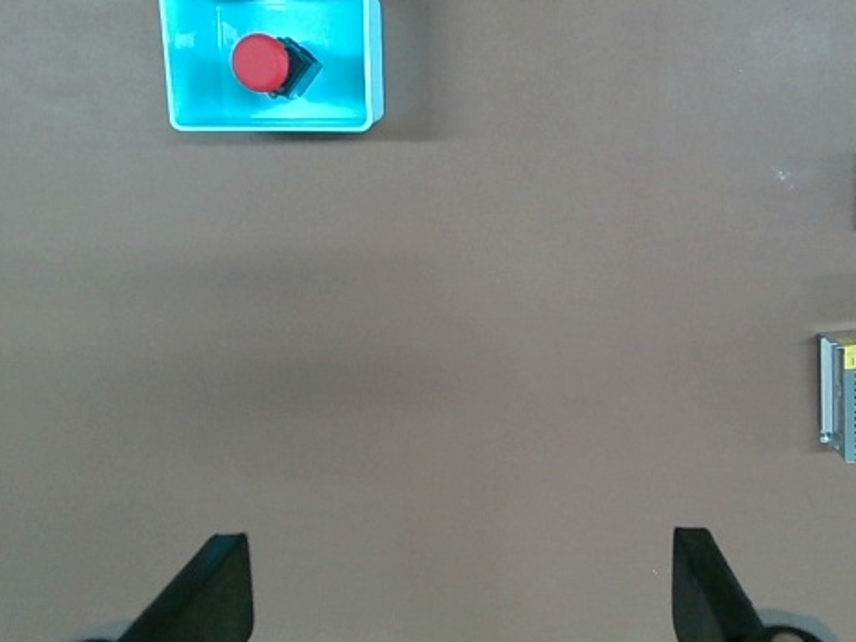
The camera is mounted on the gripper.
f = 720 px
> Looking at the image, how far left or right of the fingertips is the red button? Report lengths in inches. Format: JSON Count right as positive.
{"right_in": -6.2}
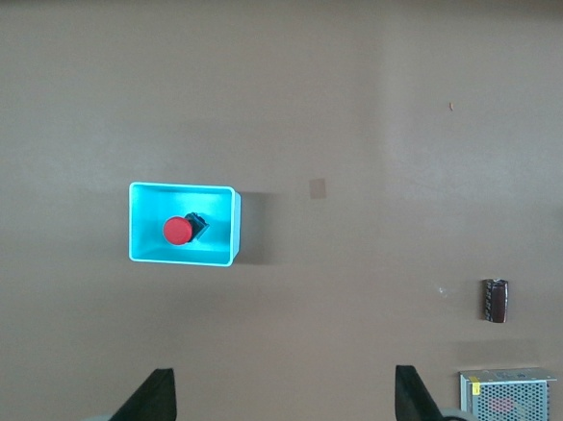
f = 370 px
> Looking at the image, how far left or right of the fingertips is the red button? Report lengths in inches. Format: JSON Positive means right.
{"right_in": -6.5}
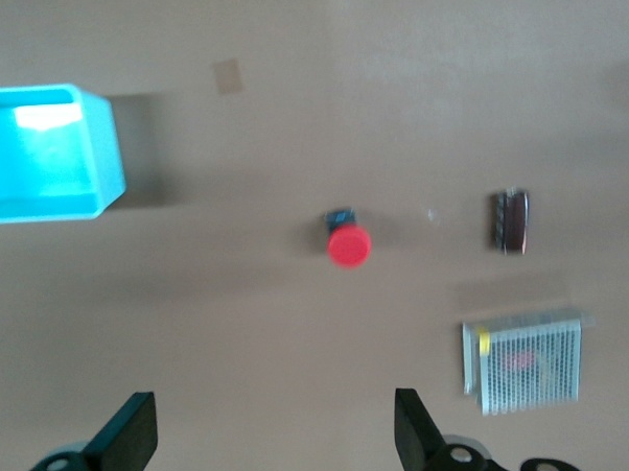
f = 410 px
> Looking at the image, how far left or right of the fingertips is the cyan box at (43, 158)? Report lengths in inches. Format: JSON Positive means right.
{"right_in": -9.9}
